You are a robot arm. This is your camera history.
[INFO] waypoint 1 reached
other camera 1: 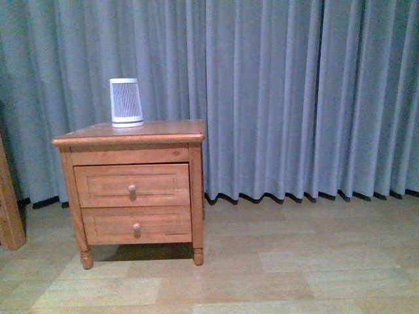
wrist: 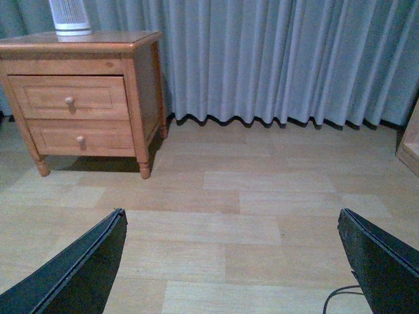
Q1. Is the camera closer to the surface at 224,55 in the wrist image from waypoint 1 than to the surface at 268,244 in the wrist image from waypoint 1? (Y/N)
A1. N

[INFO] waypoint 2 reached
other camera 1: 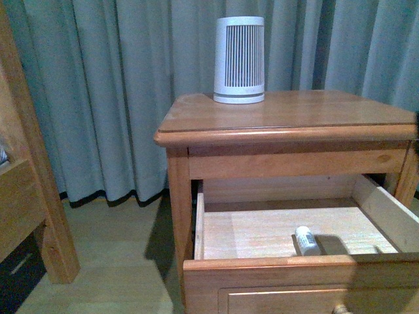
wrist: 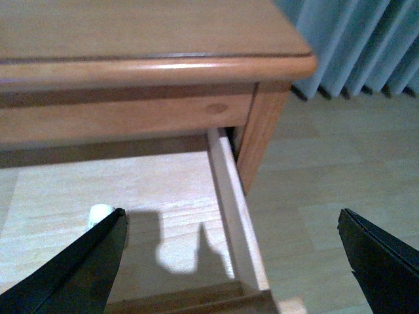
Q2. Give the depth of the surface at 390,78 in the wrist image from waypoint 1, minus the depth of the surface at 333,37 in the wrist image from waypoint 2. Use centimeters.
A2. 24.3 cm

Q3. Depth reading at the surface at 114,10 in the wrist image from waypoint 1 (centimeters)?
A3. 103.1 cm

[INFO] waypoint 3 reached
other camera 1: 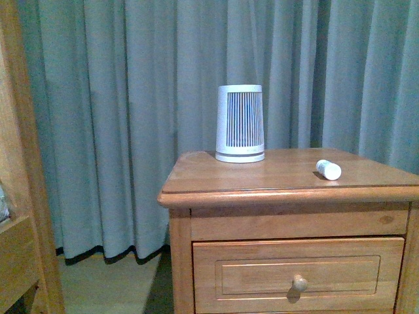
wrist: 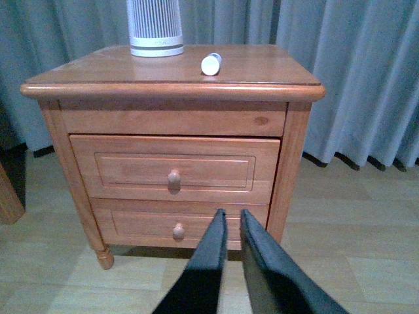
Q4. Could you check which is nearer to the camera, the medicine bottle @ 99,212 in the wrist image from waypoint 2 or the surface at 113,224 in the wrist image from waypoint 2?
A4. The surface at 113,224 in the wrist image from waypoint 2

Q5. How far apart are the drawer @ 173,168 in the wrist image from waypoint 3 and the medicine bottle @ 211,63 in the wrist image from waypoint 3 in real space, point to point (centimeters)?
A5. 19.7 cm

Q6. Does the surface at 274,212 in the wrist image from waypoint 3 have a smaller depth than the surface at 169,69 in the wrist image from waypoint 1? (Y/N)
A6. Y

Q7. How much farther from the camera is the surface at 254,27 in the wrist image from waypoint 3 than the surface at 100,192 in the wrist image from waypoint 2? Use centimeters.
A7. 49.1 cm

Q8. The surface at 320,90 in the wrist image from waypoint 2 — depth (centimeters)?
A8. 103.2 cm

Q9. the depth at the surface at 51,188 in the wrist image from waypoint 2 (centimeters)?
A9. 34.9 cm

